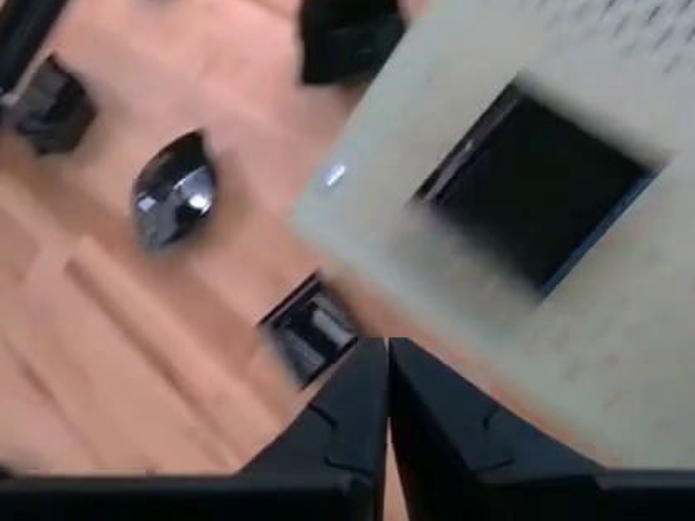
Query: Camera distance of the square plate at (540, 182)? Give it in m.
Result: 0.191m
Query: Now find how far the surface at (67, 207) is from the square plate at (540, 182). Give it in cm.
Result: 48.5cm
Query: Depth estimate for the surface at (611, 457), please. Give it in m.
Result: 0.178m
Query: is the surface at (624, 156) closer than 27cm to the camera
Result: yes
